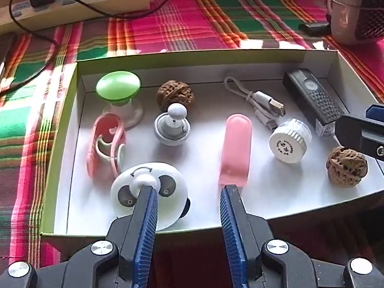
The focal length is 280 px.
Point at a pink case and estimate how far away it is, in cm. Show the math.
Location: (235, 150)
Endpoints: (222, 149), (250, 152)
Span in pixels = √((250 − 222)² + (152 − 149)²) = 28 px
Actual span ≈ 1.8 cm
Distance from the camera = focal length × actual span / span in pixels = 280 × 1.8 / 28 = 18.0 cm
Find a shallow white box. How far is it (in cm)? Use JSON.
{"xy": [347, 82], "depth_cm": 22.6}
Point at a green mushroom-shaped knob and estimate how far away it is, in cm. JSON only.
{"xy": [120, 89], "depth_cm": 19.5}
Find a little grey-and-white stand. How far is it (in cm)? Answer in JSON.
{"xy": [172, 125], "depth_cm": 18.8}
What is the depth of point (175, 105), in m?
0.182
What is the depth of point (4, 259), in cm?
13.6
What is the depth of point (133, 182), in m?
0.153
